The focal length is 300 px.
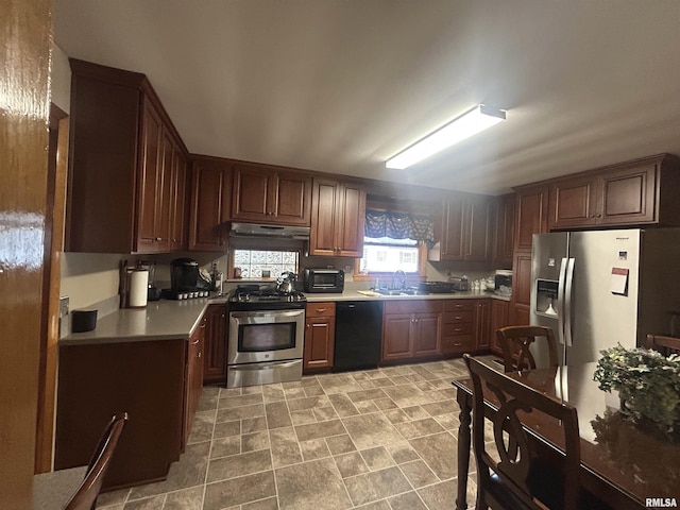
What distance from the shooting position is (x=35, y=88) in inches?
17.2

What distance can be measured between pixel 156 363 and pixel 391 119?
211 cm

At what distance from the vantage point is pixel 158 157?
2059 millimetres

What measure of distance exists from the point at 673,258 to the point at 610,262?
0.42 metres

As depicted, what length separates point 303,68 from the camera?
4.95 feet

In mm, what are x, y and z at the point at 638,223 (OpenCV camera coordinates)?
(2632, -277, 2625)

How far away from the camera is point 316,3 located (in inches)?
44.1

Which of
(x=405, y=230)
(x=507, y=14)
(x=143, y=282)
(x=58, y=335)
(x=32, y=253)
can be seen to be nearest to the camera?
(x=32, y=253)

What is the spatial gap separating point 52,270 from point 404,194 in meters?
3.55

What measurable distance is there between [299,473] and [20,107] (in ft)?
6.88

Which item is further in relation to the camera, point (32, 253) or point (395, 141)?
point (395, 141)

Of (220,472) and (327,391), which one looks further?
(327,391)

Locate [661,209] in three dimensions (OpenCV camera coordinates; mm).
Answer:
(2688, -378, 2486)

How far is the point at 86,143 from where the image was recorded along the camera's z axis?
1.58 metres

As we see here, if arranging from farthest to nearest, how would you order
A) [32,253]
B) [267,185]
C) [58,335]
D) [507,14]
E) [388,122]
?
1. [267,185]
2. [388,122]
3. [58,335]
4. [507,14]
5. [32,253]

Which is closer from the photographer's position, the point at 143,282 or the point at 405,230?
the point at 143,282

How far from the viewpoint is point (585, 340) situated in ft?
8.65

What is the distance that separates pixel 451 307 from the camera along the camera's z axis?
3834 mm

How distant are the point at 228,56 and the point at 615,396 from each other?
239 cm

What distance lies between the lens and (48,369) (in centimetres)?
148

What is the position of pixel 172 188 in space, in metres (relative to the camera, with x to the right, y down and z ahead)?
(-1.41, -0.56, 2.51)

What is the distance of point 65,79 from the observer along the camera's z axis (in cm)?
150

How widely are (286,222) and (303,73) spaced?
6.40ft
